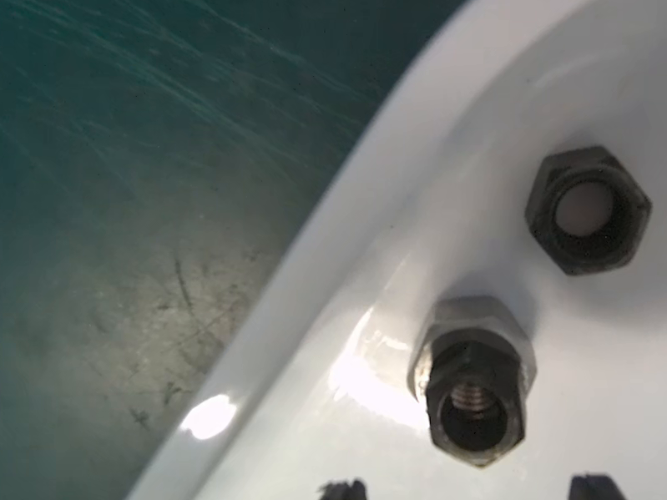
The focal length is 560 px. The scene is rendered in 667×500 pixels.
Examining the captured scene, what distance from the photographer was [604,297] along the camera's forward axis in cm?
11.0

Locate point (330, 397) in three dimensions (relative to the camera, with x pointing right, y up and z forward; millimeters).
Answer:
(0, -31, 131)

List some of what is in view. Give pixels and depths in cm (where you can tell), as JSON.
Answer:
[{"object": "white storage box", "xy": [349, 215]}, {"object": "black nut", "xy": [588, 210], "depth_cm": 10.3}]

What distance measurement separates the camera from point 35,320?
142mm

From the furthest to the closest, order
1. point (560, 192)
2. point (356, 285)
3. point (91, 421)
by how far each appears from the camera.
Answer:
point (91, 421)
point (356, 285)
point (560, 192)

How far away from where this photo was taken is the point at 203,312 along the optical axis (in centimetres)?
13.3

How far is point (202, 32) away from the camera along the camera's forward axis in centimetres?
11.6

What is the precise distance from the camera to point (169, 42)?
0.117 metres

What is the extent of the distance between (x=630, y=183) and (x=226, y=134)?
0.081 m

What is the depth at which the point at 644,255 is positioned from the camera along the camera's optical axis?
10.5 centimetres

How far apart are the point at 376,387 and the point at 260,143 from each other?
0.055 m

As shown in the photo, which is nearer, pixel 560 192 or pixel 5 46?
pixel 560 192

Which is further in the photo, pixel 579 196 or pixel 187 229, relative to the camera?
pixel 187 229

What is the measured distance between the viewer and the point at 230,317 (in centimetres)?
13.2

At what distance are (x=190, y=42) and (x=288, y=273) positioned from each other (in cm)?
4.7

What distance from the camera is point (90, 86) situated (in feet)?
0.405

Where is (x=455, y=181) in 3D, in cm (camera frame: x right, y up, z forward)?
(2.5, 1.3, 11.0)

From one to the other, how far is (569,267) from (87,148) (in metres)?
0.101
